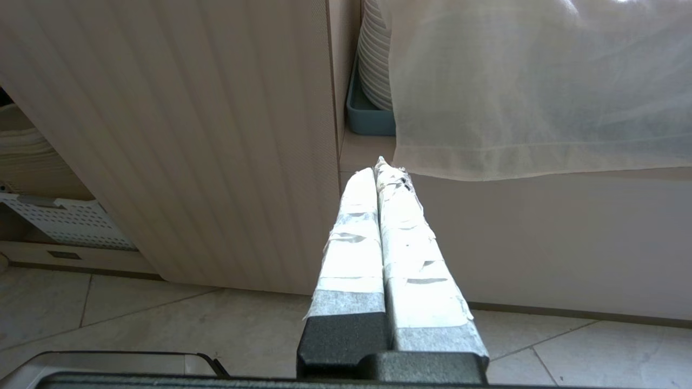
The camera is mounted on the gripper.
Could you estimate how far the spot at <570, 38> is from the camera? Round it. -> 0.36 m
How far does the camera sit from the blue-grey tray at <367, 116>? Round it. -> 0.46 m
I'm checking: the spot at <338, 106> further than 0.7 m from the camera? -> no
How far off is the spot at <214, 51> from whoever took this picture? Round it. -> 0.34 m
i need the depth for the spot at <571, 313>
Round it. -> 0.69 m
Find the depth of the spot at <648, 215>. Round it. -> 0.45 m
